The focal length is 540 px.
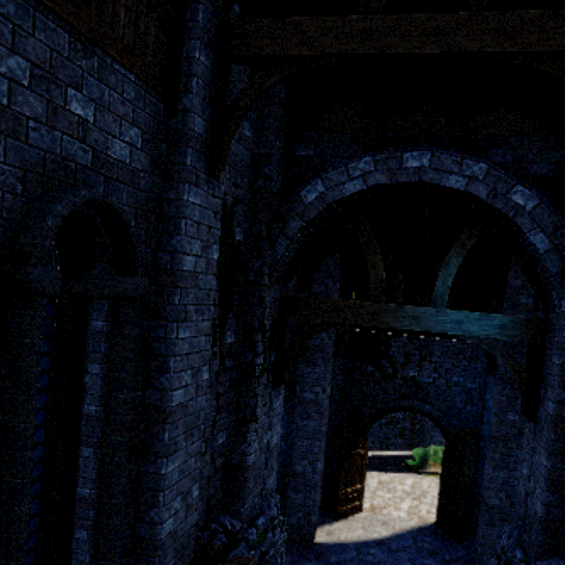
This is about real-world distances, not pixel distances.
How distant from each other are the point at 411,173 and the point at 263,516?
624 cm

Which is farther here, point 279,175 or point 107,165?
point 279,175

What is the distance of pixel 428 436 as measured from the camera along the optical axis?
40083 mm

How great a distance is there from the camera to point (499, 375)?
13518 mm

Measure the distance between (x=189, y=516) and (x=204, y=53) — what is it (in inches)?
211

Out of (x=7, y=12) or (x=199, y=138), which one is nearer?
(x=7, y=12)

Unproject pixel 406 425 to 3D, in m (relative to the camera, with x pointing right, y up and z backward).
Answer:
(9.23, -10.64, -39.27)

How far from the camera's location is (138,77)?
533 cm

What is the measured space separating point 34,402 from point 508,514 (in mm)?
13083

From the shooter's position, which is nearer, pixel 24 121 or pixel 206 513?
pixel 24 121

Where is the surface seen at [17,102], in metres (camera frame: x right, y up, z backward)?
(-1.83, 1.24, -3.96)

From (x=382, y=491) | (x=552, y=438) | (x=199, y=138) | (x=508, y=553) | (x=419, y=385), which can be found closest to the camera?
(x=199, y=138)

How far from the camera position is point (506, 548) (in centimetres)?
838

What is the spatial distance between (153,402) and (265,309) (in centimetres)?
329

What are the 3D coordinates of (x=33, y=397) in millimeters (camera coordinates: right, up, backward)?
(-1753, -824, -3847)

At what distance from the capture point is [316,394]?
14788mm

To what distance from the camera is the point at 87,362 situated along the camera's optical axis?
5.08m

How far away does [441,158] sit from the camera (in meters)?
8.20

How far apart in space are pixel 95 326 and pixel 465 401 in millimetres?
14343

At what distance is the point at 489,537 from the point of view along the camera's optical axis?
1336 centimetres

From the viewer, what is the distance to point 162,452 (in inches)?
230

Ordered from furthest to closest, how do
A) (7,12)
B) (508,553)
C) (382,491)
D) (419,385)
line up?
(382,491) → (419,385) → (508,553) → (7,12)

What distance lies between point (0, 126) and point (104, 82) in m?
1.31
